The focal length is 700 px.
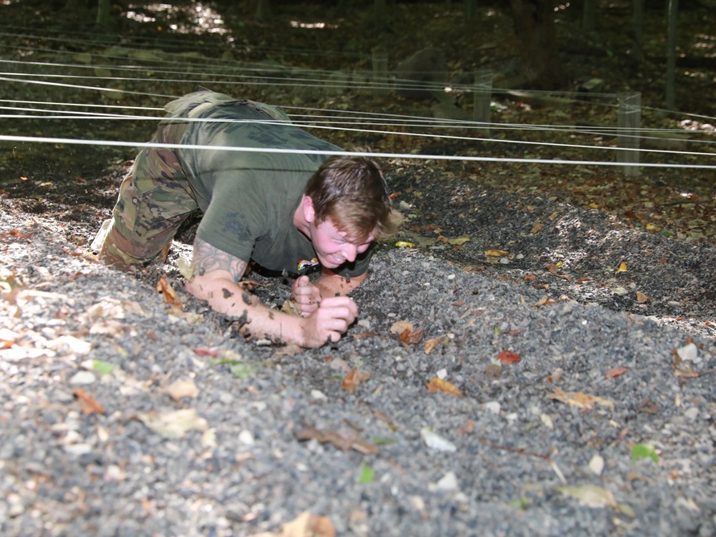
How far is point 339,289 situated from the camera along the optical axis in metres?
3.76

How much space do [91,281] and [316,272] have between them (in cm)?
134

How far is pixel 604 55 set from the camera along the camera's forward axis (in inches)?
440

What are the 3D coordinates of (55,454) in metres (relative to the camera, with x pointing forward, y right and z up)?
(2.11, -0.92, -0.56)

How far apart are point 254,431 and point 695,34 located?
1589 cm

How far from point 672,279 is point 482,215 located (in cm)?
168

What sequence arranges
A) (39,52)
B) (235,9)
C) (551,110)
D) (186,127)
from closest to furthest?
(186,127) < (551,110) < (39,52) < (235,9)

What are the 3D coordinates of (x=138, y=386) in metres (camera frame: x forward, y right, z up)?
(2.48, -0.78, -0.42)

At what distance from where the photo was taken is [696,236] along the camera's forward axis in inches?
211

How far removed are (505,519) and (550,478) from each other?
0.33 meters

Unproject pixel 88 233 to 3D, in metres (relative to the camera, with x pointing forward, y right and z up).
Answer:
(5.17, -2.00, 0.26)

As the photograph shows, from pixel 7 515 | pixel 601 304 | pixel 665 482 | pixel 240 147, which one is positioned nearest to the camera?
pixel 7 515

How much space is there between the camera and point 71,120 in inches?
336

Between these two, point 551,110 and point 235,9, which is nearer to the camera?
point 551,110

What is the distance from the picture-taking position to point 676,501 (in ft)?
7.66

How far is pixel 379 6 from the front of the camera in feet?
48.2

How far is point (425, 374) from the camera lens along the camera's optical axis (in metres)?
3.13

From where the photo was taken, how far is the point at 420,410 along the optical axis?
2.72m

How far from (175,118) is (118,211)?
791 mm

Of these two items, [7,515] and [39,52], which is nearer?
[7,515]

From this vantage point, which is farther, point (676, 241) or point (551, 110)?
point (551, 110)

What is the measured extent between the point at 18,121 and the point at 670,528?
8.16 metres

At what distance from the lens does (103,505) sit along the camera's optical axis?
1.99 meters
